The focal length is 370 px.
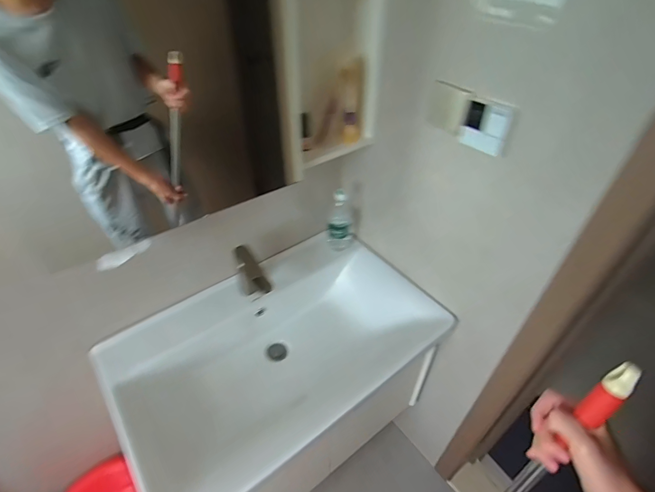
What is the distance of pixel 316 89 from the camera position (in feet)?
2.771

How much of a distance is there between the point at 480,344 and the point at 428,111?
706mm

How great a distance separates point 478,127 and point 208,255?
0.739 meters

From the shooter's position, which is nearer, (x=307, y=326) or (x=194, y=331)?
(x=194, y=331)

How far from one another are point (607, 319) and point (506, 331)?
1.106 m

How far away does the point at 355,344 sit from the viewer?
1116 mm

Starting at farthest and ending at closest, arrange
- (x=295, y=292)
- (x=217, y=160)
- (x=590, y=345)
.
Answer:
(x=590, y=345) > (x=217, y=160) > (x=295, y=292)

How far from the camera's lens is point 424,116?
32.64 inches

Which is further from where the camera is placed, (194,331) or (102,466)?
(102,466)

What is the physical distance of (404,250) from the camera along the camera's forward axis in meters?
1.120

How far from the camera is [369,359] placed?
111.8cm

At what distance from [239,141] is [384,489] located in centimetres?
155.2

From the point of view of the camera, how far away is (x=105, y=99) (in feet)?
3.967

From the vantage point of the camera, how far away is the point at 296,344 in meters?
1.075

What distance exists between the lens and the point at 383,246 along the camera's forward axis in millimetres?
1157

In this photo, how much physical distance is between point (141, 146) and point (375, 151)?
91.0 cm

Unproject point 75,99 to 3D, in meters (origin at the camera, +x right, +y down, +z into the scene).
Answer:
(-0.801, -0.463, 1.167)

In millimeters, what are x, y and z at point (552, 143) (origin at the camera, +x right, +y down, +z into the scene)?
(638, -290, 1042)

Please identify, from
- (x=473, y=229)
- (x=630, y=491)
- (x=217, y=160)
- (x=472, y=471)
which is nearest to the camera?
(x=630, y=491)

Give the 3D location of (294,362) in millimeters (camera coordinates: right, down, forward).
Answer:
(-95, 340, 1071)

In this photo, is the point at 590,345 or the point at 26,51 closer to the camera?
the point at 26,51

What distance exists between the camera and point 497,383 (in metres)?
1.255

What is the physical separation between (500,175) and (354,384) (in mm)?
710
